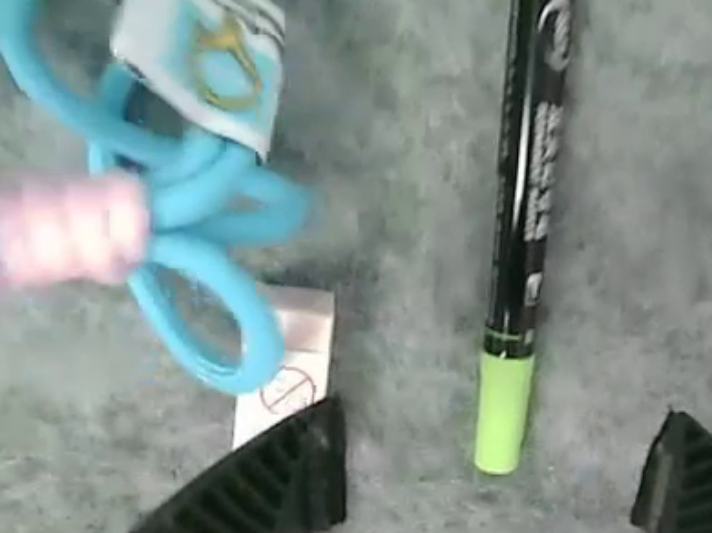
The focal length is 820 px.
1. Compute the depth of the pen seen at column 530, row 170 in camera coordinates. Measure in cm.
About 14.4 centimetres from the camera.
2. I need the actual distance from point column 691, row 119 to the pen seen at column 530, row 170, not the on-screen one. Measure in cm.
Best guess: 3.2 centimetres.
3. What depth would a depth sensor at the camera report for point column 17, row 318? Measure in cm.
Close to 16.4 centimetres.
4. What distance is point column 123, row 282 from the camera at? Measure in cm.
Point column 123, row 282 sits about 16.1 centimetres away.
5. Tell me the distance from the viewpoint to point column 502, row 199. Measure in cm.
It's 14.8 centimetres away.
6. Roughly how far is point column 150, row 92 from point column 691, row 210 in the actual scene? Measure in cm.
About 10.2 centimetres apart.
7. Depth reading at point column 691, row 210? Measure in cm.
I'd estimate 15.2 centimetres.
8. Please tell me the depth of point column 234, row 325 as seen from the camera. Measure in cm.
Depth: 16.1 centimetres.
